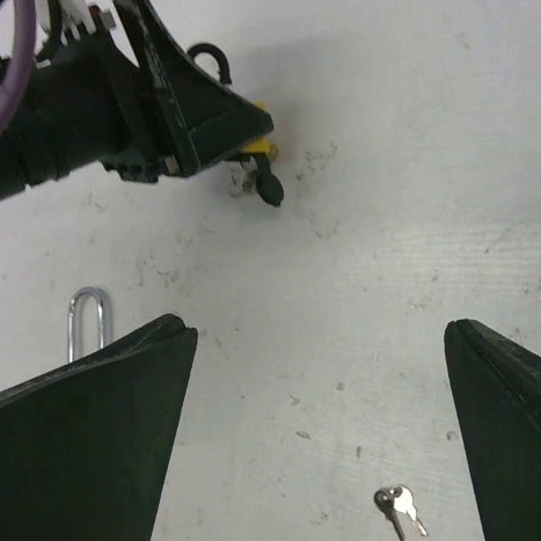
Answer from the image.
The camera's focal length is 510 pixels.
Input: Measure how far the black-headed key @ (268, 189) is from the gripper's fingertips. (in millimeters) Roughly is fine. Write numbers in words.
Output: two hundred twenty-one millimetres
